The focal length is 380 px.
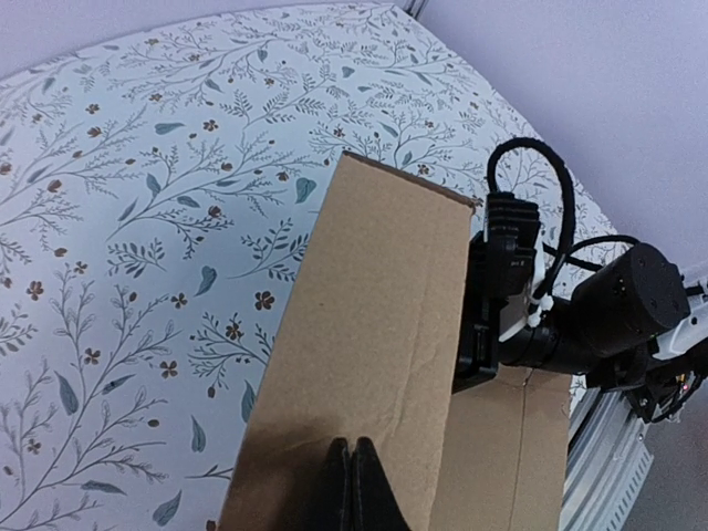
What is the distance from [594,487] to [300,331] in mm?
408

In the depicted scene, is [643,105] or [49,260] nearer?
[49,260]

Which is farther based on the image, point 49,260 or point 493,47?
point 493,47

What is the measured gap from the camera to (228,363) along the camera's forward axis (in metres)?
0.265

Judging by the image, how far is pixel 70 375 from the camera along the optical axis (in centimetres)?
21.9

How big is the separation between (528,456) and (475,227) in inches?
9.76

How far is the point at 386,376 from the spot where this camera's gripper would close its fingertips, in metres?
0.027

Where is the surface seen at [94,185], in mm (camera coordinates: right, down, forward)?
(-237, -70, 291)

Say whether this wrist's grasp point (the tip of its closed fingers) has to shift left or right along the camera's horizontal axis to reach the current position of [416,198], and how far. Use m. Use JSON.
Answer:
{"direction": "right", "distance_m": 0.026}

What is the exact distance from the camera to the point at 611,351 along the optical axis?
19.4 centimetres

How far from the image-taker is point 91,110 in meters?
0.324

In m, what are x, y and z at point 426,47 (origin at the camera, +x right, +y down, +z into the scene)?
(0.135, -0.379, 0.590)

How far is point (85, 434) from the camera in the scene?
205 millimetres

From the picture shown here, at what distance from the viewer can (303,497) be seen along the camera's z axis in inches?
3.48

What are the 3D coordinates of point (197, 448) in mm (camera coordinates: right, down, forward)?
(-108, 133, 229)

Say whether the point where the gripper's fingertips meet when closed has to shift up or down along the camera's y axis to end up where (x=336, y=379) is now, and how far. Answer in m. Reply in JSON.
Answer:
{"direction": "up", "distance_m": 0.018}

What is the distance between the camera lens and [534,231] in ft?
0.500

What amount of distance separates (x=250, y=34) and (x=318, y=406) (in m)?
0.525

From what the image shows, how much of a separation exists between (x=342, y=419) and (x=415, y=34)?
27.19 inches

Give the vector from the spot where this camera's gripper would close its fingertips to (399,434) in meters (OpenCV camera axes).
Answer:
(0.014, -0.001, 0.011)

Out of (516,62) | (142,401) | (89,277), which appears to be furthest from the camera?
(516,62)

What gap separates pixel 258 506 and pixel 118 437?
19.9 centimetres

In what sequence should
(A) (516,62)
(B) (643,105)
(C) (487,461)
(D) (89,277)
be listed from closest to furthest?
(D) (89,277) → (C) (487,461) → (B) (643,105) → (A) (516,62)

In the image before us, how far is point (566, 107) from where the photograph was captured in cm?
56.0

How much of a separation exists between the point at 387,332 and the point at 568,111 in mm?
649

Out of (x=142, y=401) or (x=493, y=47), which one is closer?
(x=142, y=401)

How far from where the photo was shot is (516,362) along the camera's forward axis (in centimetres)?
22.1
